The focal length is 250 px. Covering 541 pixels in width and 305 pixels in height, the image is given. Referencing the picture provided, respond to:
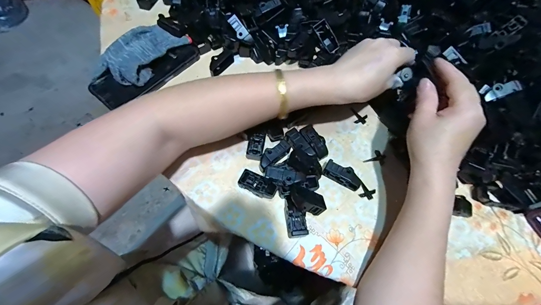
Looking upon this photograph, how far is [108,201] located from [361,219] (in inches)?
11.00

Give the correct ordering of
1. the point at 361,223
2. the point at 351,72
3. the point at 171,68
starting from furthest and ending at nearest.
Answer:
the point at 171,68 > the point at 361,223 > the point at 351,72

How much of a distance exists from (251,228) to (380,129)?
235 millimetres

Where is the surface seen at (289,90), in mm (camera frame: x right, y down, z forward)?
(21, -69, 276)

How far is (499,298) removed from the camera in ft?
0.922

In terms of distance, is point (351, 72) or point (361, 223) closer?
point (351, 72)

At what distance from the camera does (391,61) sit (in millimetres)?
283

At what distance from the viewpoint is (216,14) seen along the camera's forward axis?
0.385 m

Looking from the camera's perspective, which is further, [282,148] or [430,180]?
[282,148]

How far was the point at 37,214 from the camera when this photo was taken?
0.574 ft

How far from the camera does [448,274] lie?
0.289 m

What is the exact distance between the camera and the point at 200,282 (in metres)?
0.430

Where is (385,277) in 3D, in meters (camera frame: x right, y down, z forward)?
(0.116, 0.126, 0.249)

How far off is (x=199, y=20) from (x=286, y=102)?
228 millimetres

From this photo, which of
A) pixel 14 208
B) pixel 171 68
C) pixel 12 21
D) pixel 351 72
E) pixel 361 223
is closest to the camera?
pixel 14 208

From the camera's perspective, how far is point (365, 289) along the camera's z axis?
0.260m

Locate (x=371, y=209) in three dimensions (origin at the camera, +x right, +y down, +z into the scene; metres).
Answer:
(0.129, 0.073, 0.317)

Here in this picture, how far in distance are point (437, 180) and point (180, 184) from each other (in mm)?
295

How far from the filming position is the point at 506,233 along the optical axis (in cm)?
31.2

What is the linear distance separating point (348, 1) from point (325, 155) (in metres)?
0.271

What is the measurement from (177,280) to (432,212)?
1.193 feet

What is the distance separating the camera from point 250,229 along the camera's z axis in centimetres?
30.5
